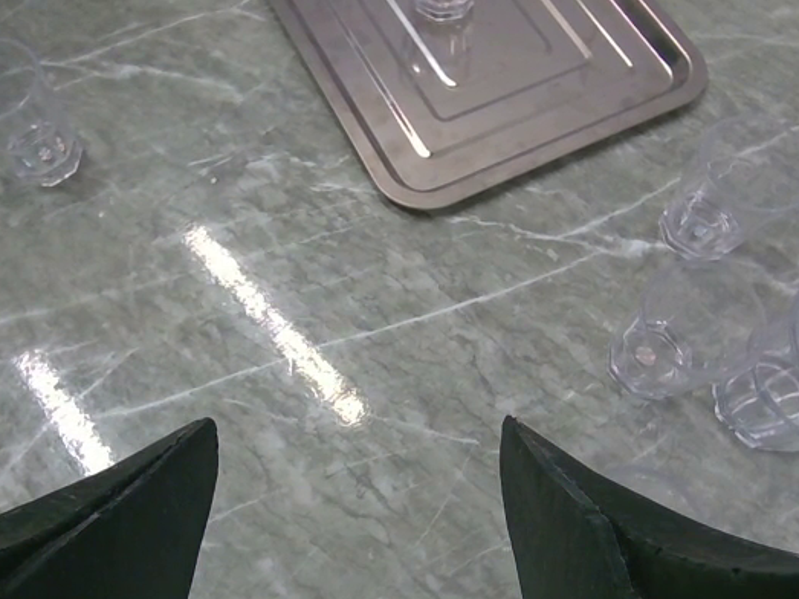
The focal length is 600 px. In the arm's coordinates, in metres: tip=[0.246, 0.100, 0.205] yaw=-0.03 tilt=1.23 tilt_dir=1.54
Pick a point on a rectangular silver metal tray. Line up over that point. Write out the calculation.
Rectangular silver metal tray: at (448, 107)
Where the gripper would land: (371, 515)
Offset right in the image: about 0.052 m
Offset up in the image: about 0.281 m
Image right, in the arm's axes = (cos(yaw), sin(yaw)) = (cos(-0.03), sin(-0.03)) = (1.000, -0.030)
Image up, in the arm's axes = (-sin(yaw), cos(yaw)) = (0.030, 1.000)
Move = offset right * image right + offset up * image up = 0.052 * (1.000, -0.030) + 0.281 * (0.030, 1.000) = (0.060, 0.279) m
New position = tip + move = (0.246, 0.100) + (0.060, 0.279) = (0.306, 0.379) m
Length of the move = sqrt(0.060^2 + 0.279^2) = 0.285 m
Already lined up (within 0.02 m)? 0.285 >= 0.02, so no
